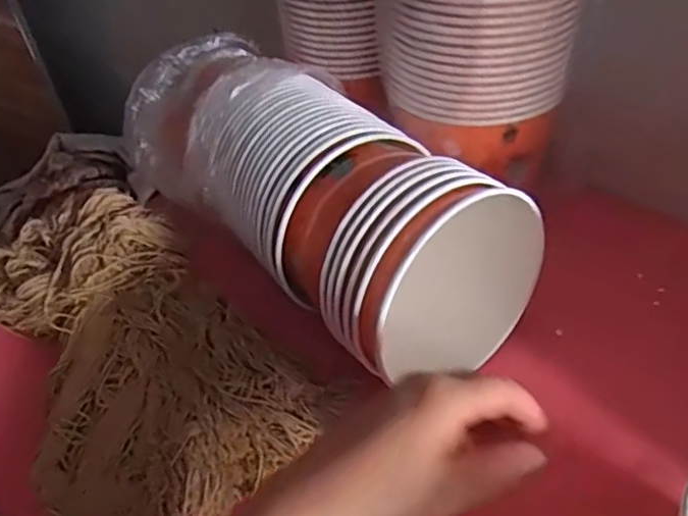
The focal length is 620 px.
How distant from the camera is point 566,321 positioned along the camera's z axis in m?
0.528

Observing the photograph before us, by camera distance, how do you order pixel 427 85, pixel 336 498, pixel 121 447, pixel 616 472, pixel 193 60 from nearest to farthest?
1. pixel 336 498
2. pixel 616 472
3. pixel 121 447
4. pixel 427 85
5. pixel 193 60

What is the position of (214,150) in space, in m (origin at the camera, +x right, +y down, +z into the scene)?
(-0.116, -0.096, 0.552)

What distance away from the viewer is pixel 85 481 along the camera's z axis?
43.7 cm

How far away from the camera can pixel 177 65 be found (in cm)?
66.6

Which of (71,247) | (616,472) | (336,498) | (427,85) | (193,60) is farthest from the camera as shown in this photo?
(193,60)

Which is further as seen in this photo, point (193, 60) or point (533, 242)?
point (193, 60)

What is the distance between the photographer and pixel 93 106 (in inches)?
56.14

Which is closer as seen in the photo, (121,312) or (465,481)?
(465,481)

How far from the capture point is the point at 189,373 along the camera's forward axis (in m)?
0.471

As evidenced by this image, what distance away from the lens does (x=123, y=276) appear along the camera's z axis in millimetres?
545

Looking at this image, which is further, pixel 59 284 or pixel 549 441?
pixel 59 284

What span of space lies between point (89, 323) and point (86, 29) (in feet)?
3.371

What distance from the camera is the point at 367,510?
280 millimetres

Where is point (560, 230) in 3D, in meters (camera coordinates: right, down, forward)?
(0.206, -0.026, 0.585)

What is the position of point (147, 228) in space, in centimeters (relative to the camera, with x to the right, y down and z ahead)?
(-20.1, -3.0, 63.1)

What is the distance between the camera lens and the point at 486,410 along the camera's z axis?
299 millimetres

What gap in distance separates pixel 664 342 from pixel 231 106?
0.414 metres

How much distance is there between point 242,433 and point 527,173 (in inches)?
14.02

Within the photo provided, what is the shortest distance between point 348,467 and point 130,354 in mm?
267

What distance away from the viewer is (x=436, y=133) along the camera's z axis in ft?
1.830

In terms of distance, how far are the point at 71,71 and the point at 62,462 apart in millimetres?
1150

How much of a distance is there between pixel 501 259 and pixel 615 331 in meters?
0.123
